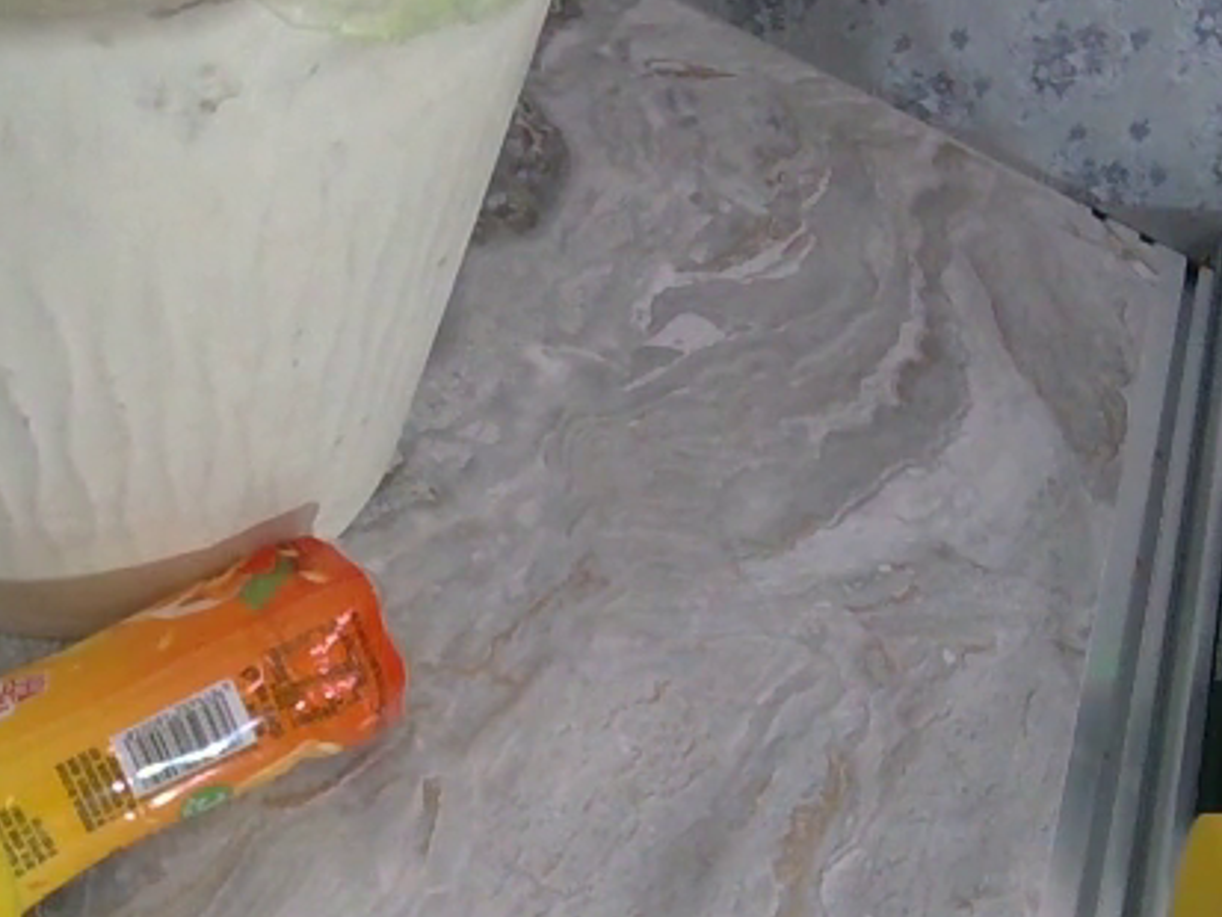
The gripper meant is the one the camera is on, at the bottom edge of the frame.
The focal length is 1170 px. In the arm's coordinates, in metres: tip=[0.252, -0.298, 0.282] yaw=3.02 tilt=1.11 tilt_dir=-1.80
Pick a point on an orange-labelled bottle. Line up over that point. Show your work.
Orange-labelled bottle: at (176, 726)
Going straight down, the gripper lands: below the image
Gap right in the image ≈ -0.064 m
Gap up in the image ≈ 0.096 m
Image right, in the arm's axes = (cos(yaw), sin(yaw)) = (cos(3.02), sin(3.02)) = (-0.993, 0.121)
Image up, in the arm's axes = (-sin(yaw), cos(yaw)) = (-0.121, -0.993)
Move = gap right · image right + gap up · image up = -0.064 · (-0.993, 0.121) + 0.096 · (-0.121, -0.993) = (0.052, -0.103) m
Goal = tip + move = (0.252, -0.298) + (0.052, -0.103) = (0.304, -0.401) m
Distance to move = √(0.052² + (-0.103)²) = 0.115 m
Lined up already (within 0.02 m)? 0.115 ≥ 0.02, so no
